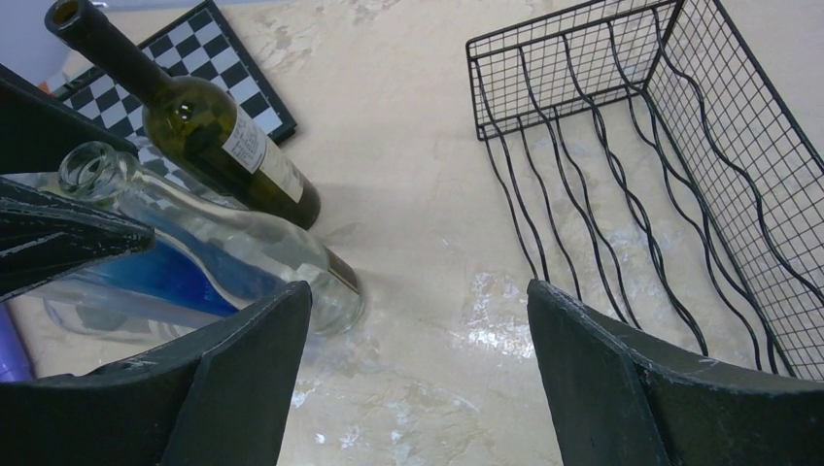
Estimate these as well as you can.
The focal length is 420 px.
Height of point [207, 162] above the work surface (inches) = 6.7
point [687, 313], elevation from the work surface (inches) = 0.0
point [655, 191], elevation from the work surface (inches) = 0.0
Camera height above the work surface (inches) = 17.1
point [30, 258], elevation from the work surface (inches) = 12.1
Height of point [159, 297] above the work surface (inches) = 7.1
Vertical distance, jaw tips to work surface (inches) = 11.4
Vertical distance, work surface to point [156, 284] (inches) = 7.3
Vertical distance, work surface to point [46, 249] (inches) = 12.1
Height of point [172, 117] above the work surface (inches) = 8.3
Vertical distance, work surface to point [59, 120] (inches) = 12.0
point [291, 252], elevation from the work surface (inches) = 6.6
